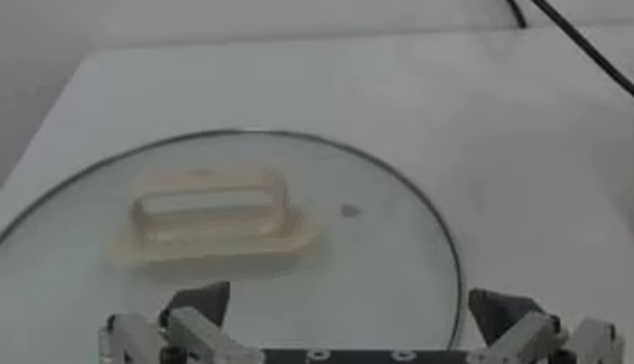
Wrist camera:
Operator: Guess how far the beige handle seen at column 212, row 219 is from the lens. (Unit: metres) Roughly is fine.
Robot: The beige handle seen at column 212, row 219 lies at roughly 0.31 m from the camera.
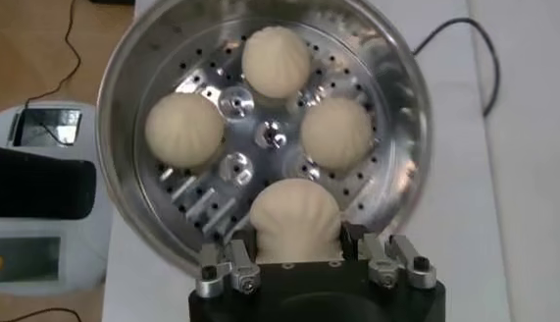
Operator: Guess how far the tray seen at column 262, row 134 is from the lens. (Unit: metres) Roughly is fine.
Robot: The tray seen at column 262, row 134 lies at roughly 0.35 m from the camera.
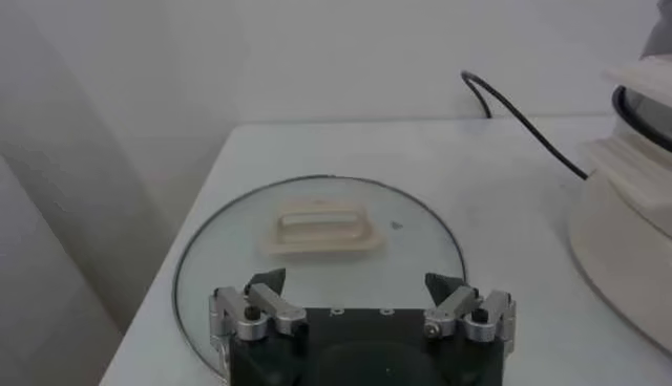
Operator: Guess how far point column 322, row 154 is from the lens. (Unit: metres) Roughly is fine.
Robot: Point column 322, row 154 lies at roughly 0.50 m from the camera.
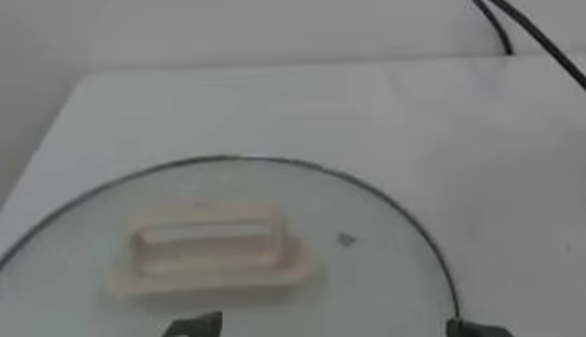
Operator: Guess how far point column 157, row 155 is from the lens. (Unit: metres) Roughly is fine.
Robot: Point column 157, row 155 lies at roughly 0.43 m from the camera.
